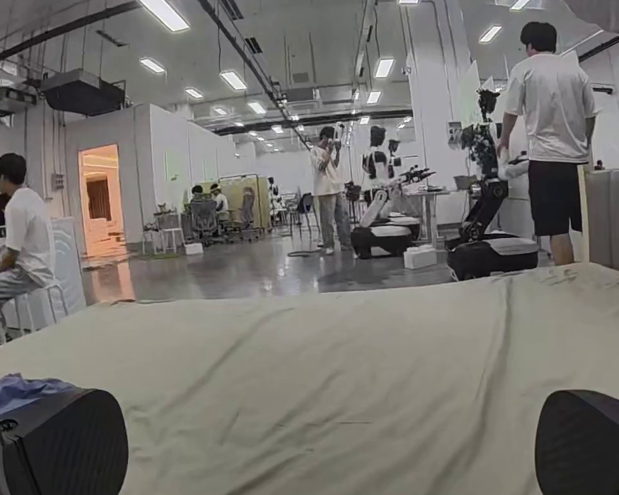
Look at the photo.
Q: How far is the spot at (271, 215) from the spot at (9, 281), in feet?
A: 20.5 ft
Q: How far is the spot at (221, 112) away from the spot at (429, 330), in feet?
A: 27.9 ft
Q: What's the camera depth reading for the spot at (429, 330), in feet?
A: 2.7 ft
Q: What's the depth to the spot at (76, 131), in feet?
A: 23.3 ft
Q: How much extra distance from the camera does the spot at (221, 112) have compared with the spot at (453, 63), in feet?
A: 8.2 ft
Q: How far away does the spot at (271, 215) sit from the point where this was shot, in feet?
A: 25.7 ft
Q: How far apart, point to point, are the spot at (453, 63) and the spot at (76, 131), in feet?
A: 26.5 ft
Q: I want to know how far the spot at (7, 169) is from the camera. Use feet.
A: 5.5 ft
